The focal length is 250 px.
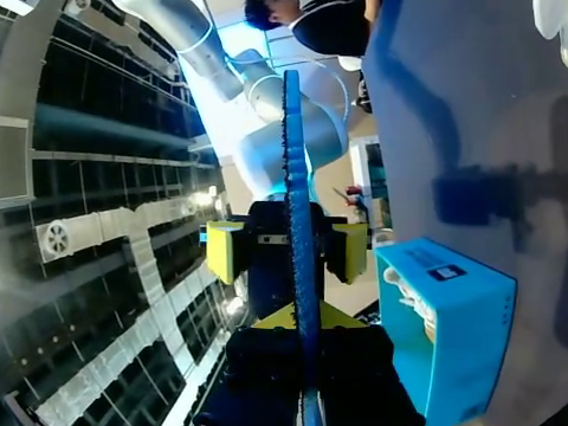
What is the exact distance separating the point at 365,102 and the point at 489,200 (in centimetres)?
142.3

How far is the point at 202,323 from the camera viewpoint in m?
5.589

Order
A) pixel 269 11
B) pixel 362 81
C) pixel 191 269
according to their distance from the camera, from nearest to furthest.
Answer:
pixel 269 11 < pixel 362 81 < pixel 191 269

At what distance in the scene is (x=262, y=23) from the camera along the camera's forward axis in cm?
97.8

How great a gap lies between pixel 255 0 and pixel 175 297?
5.467m

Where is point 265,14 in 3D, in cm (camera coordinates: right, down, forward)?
(-12.0, -95.4, 93.3)

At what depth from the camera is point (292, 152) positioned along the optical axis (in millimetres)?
86

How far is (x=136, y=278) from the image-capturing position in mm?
4150

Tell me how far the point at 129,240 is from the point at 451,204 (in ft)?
16.580

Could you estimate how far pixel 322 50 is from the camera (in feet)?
3.418

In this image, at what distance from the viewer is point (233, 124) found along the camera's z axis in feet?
6.167

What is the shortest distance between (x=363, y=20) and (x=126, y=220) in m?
4.845

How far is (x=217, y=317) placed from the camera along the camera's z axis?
617.3 centimetres

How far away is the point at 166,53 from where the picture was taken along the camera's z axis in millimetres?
4988

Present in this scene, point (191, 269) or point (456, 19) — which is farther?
point (191, 269)

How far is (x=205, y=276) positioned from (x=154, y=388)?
10.491 ft

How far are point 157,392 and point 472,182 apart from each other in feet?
18.887

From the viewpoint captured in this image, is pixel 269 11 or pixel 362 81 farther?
pixel 362 81

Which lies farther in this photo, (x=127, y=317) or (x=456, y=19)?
(x=127, y=317)

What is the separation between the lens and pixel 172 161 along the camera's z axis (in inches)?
219.92

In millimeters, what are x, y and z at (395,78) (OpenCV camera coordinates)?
(291, -362, 552)

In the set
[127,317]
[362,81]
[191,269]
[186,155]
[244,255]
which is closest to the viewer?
[244,255]

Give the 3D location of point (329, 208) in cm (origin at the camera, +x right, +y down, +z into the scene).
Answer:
(42.7, -3.8, 232.9)
